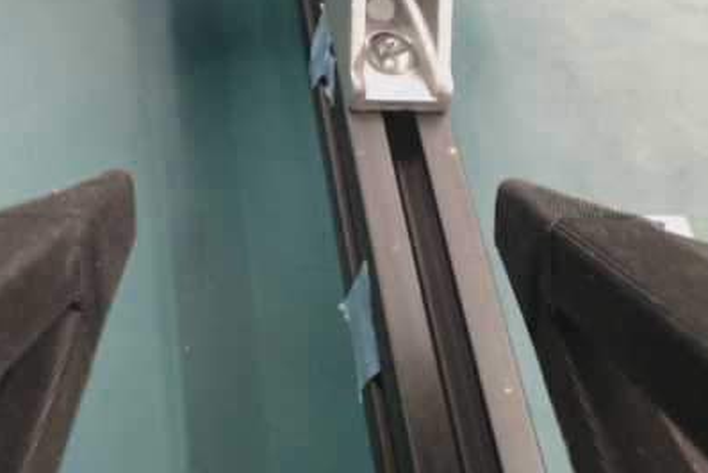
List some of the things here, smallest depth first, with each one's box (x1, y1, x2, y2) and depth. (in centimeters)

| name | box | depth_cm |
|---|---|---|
| blue tape piece | [339, 264, 382, 396] | 18.9 |
| blue tape piece | [310, 16, 337, 104] | 22.1 |

